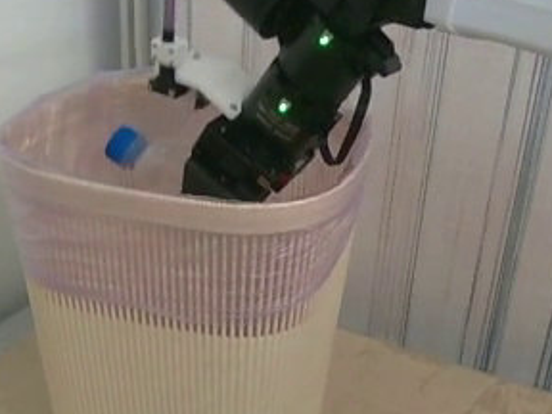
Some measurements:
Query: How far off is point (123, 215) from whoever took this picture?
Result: approx. 46.8 centimeters
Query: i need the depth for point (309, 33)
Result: approx. 48.4 centimeters
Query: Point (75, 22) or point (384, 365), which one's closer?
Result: point (384, 365)
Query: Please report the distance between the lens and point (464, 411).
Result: approx. 73.8 centimeters
